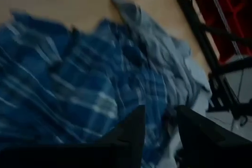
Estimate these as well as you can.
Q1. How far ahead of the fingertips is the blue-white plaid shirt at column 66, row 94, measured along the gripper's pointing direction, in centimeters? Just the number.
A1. 6.8

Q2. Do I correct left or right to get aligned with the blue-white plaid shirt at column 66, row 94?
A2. left

